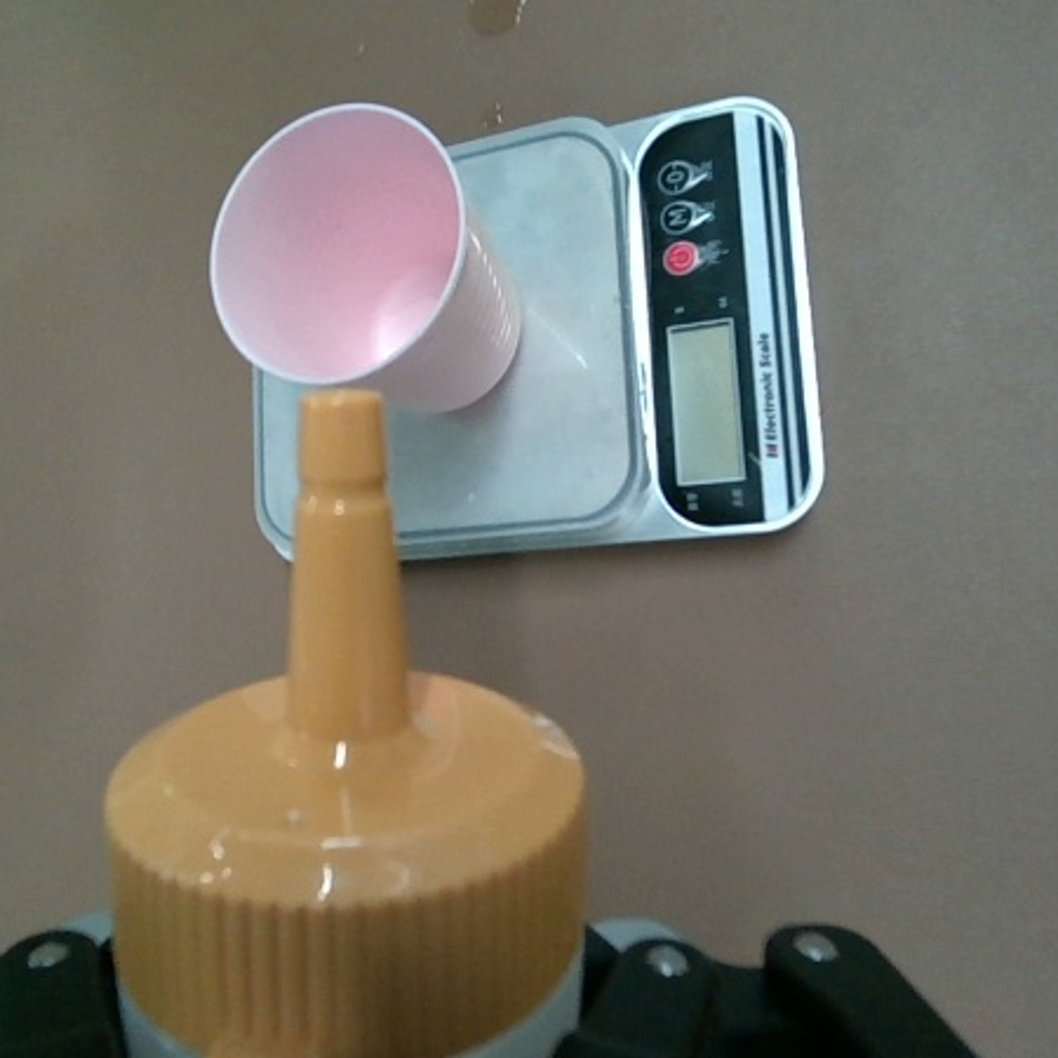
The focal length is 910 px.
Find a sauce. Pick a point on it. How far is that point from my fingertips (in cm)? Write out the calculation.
Where the fingertips would meet: pixel (386, 867), depth: about 16.4 cm
Sauce: pixel (346, 875), depth: about 7.8 cm
Forward = object depth - fingertip depth = 7.8 - 16.4 = -8.6 cm
Right of the fingertips: about 0.2 cm
Down from the fingertips: about -3.0 cm
Total distance = sqrt(forward^2 + right^2 + down^2) = sqrt((-8.6)^2 + 0.2^2 + (-3.0)^2) = 9.1 cm
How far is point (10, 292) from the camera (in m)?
0.450
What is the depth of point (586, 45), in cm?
34.6
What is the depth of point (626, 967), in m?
0.105
